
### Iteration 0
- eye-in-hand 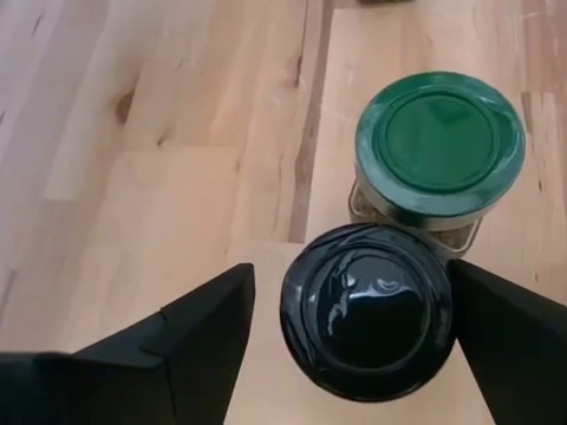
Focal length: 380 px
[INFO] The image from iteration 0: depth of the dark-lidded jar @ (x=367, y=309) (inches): 4
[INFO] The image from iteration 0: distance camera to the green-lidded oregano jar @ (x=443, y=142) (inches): 4

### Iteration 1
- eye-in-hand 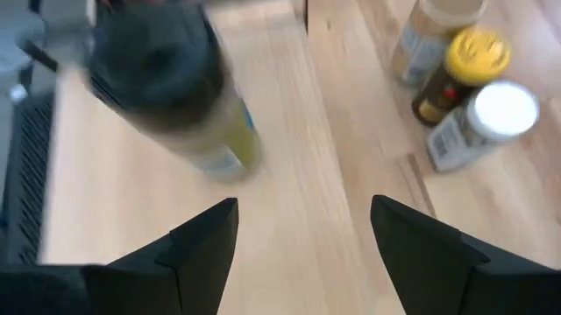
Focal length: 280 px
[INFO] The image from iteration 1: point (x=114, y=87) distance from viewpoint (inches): 3
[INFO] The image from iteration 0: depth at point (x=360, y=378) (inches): 3

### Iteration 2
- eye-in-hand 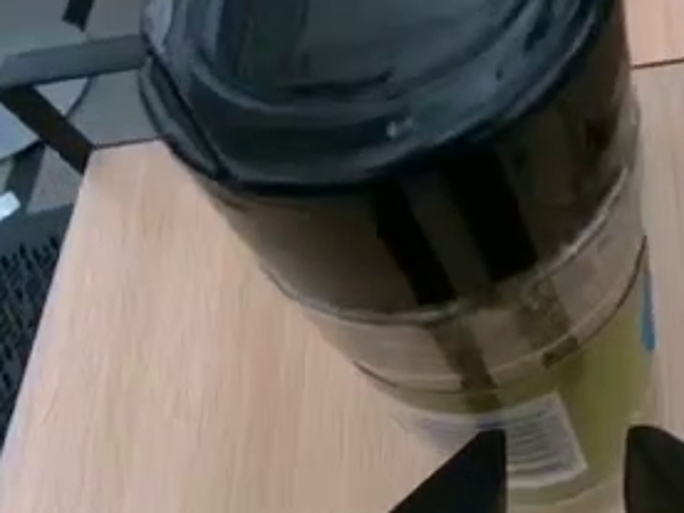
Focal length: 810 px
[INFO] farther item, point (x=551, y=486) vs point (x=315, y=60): point (x=551, y=486)
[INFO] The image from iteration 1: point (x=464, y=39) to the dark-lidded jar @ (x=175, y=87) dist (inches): 10
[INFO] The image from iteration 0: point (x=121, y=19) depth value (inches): 12
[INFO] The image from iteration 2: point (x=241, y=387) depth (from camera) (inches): 7
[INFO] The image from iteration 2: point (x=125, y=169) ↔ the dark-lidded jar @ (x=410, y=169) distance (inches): 7
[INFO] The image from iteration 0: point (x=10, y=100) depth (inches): 12
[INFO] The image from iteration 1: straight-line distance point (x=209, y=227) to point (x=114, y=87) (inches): 2
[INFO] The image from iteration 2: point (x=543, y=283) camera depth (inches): 3
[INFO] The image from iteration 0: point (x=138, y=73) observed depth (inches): 11
